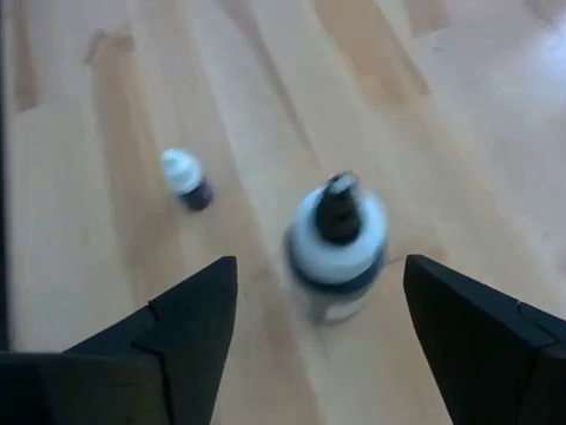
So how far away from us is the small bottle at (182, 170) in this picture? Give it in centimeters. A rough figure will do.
Roughly 19 centimeters from the viewpoint.
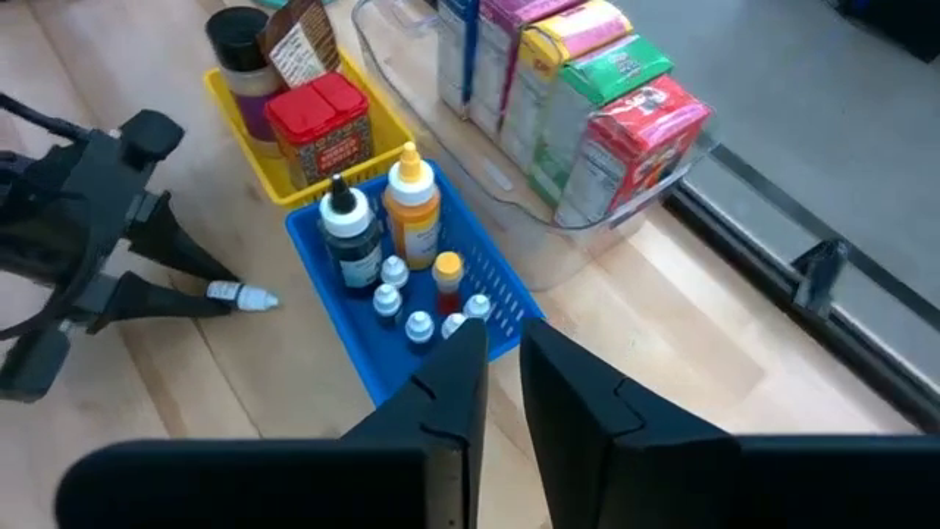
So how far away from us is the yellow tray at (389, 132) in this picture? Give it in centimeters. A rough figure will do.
Roughly 38 centimeters from the viewpoint.
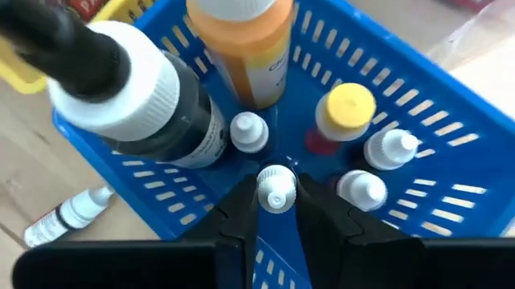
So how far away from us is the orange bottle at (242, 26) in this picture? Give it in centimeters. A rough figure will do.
Roughly 8 centimeters from the viewpoint.
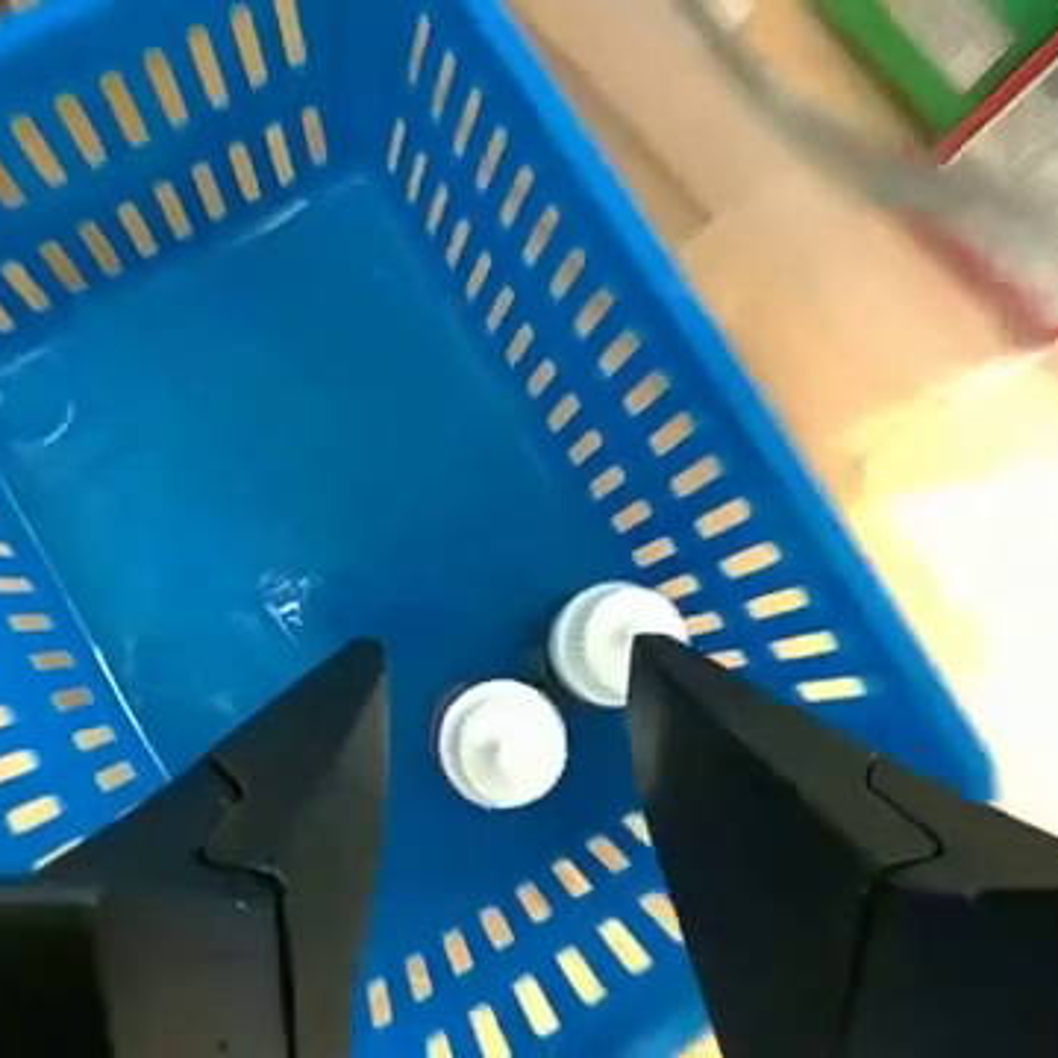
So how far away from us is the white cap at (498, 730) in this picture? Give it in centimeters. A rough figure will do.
Roughly 13 centimeters from the viewpoint.
